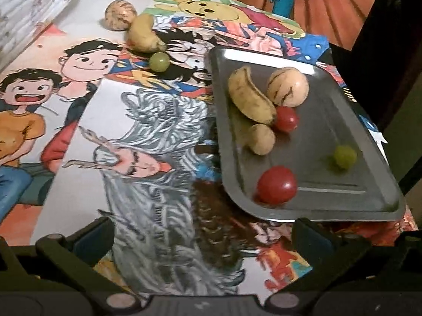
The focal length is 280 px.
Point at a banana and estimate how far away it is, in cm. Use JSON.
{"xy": [248, 95], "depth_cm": 29.3}
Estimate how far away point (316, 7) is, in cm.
84.7
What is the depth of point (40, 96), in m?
0.261
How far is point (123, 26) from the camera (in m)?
0.403
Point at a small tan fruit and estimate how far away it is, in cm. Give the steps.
Pixel: (261, 139)
Edge pixels: (258, 155), (263, 124)
Span in pixels = √((263 − 258)² + (155 − 124)²) = 31 px
Physical span ≈ 2.9 cm
Depth = focal length × physical span ÷ span in pixels = 280 × 2.9 ÷ 31 = 26.2 cm
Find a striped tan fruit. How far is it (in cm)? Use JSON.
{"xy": [119, 15], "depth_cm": 38.8}
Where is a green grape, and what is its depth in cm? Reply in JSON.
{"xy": [344, 155], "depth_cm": 26.9}
